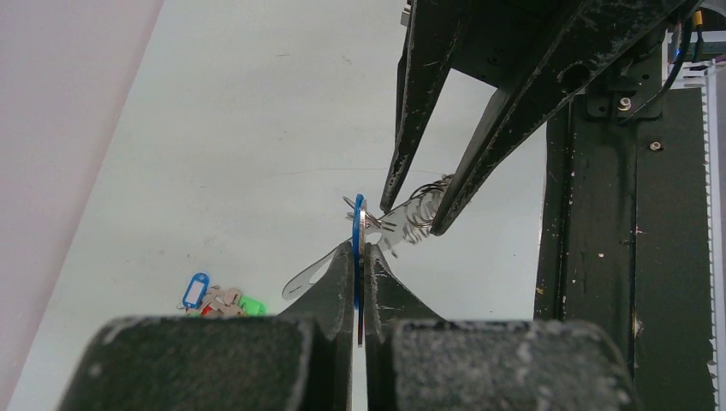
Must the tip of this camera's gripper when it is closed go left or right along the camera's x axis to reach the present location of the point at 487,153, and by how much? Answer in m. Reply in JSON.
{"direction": "right", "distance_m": 0.046}

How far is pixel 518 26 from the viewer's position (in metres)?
0.136

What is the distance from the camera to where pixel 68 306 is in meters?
0.565

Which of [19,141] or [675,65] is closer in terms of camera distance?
[675,65]

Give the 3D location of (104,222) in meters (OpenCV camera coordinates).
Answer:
(-0.426, 0.027, 0.595)

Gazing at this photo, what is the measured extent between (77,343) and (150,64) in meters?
0.486

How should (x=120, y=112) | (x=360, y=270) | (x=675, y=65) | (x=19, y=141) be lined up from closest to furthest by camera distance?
(x=360, y=270) → (x=675, y=65) → (x=19, y=141) → (x=120, y=112)

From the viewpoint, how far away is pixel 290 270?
0.471 metres

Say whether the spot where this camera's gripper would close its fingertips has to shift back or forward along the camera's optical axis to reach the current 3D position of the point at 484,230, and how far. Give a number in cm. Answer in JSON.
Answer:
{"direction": "forward", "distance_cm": 26.6}

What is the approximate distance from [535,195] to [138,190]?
588mm

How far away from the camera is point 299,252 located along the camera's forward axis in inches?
18.68

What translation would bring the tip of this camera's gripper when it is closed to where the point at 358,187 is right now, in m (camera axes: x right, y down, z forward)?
(-0.008, -0.043, 0.327)

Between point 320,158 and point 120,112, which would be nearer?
point 320,158

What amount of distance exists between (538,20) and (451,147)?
0.328 metres

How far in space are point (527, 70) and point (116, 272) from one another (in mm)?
631

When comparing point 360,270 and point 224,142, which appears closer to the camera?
point 360,270

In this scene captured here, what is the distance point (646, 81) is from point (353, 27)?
0.387m

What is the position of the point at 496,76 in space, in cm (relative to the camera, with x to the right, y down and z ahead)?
(5.9, -5.9, 16.6)

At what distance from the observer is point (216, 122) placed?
584mm

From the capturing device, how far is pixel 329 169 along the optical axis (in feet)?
1.631

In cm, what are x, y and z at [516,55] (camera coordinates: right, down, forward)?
(6.1, -6.1, 14.8)

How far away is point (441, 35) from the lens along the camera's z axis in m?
0.120

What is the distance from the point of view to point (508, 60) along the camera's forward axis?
0.503 feet

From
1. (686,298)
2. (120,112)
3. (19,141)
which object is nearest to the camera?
(686,298)

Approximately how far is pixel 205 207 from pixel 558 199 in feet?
1.542

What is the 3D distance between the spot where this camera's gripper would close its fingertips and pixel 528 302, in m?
0.300

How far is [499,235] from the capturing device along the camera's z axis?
40.9cm
